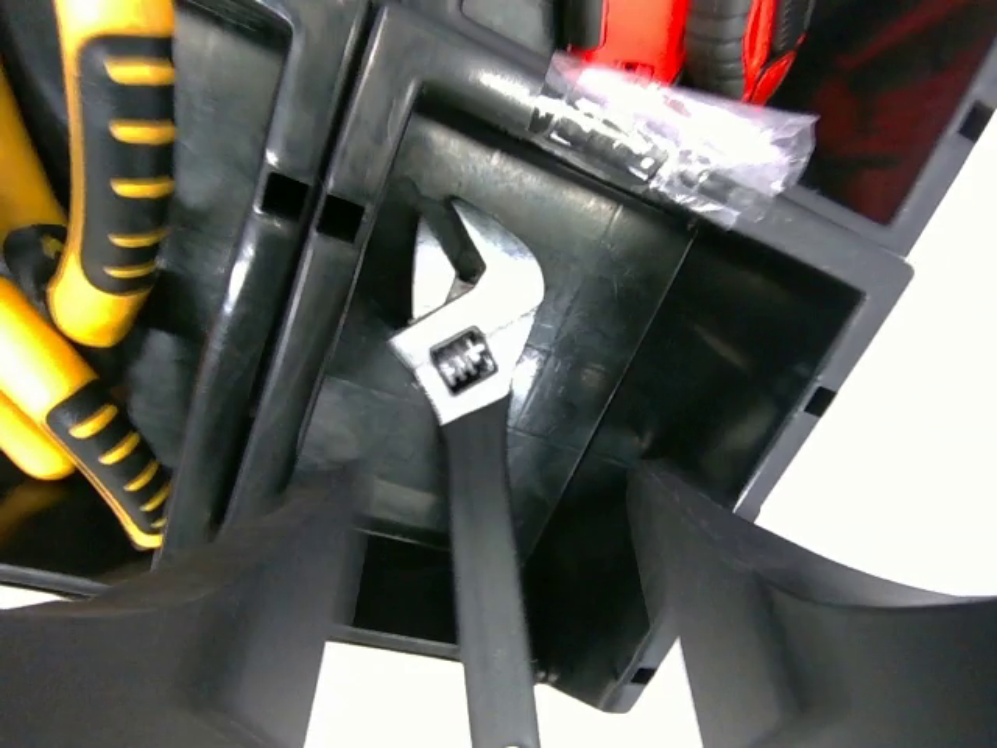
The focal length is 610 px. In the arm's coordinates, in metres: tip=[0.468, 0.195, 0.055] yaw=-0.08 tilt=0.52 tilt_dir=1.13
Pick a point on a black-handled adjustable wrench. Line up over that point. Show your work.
Black-handled adjustable wrench: pixel (468, 374)
Going straight down, the gripper lands at: (481, 432)
Offset right in the picture: about -0.003 m
Offset up in the picture: about 0.017 m
Picture right, in the arm's axes = (cos(yaw), sin(yaw)) = (cos(-0.08), sin(-0.08)) = (0.997, -0.080)
Picture up, in the arm's axes = (-sin(yaw), cos(yaw)) = (0.080, 0.997)
Move = offset right * picture right + offset up * picture up = -0.003 * (0.997, -0.080) + 0.017 * (0.080, 0.997) = (-0.002, 0.017) m
Target = tip + move = (0.468, 0.195) + (-0.002, 0.017) = (0.466, 0.212) m
Length of the move = sqrt((-0.002)^2 + 0.017^2) = 0.017 m
Lined up before moving (within 0.02 m)? 0.017 < 0.02, so yes
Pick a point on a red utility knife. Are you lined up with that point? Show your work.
Red utility knife: pixel (636, 31)
Going straight down, the gripper lands at: (481, 432)
Offset right in the picture: about 0.045 m
Offset up in the picture: about 0.102 m
Picture right, in the arm's axes = (cos(yaw), sin(yaw)) = (cos(-0.08), sin(-0.08)) = (0.997, -0.080)
Picture up, in the arm's axes = (-sin(yaw), cos(yaw)) = (0.080, 0.997)
Move = offset right * picture right + offset up * picture up = 0.045 * (0.997, -0.080) + 0.102 * (0.080, 0.997) = (0.053, 0.098) m
Target = tip + move = (0.468, 0.195) + (0.053, 0.098) = (0.521, 0.293) m
Length of the move = sqrt(0.053^2 + 0.098^2) = 0.111 m
Lined up (within 0.02 m)? 0.111 >= 0.02, so no
